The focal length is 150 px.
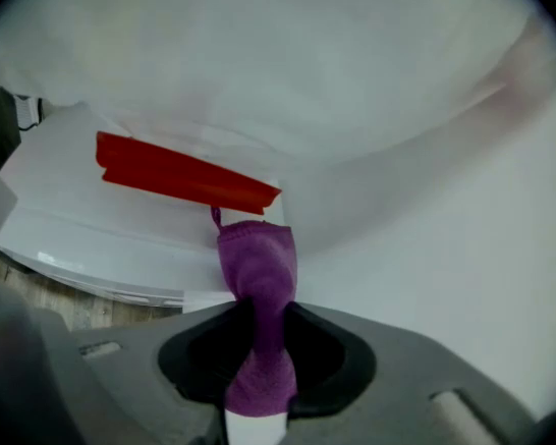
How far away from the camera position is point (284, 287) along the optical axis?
0.331 feet

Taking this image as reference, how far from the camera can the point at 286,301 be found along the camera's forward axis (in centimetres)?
9.7

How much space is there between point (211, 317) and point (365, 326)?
0.076 meters

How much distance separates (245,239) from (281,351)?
3.27 inches

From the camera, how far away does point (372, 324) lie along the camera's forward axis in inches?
2.34

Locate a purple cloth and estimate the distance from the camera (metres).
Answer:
(259,269), 0.103 metres

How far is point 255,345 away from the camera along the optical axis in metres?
0.088

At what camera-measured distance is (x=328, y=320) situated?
0.069m

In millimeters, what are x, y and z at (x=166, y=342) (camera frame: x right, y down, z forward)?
(-43, 47, 42)

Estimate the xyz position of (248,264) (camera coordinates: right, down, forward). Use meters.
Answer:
(-0.021, 0.030, 0.106)

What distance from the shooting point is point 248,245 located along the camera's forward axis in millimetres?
109

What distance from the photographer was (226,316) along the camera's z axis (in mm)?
73

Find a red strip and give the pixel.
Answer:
[184,175]

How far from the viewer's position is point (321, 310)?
0.270ft
